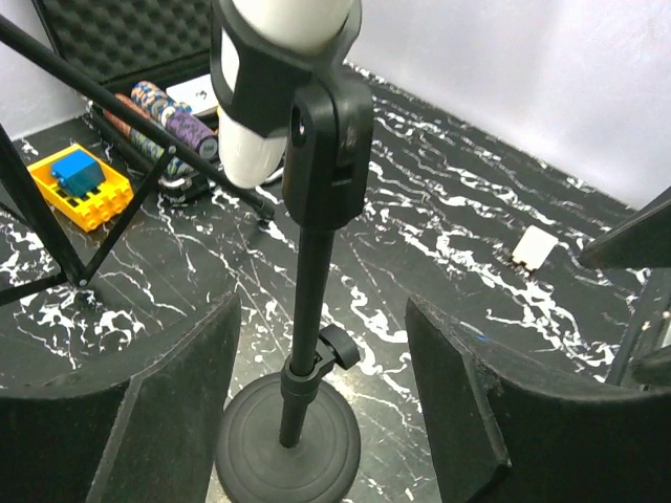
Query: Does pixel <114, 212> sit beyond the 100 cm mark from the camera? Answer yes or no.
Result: no
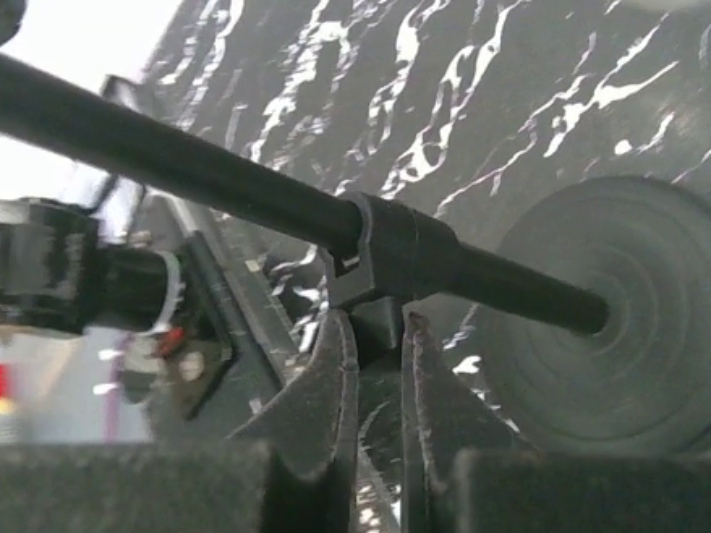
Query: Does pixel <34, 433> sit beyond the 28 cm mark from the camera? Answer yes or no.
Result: yes
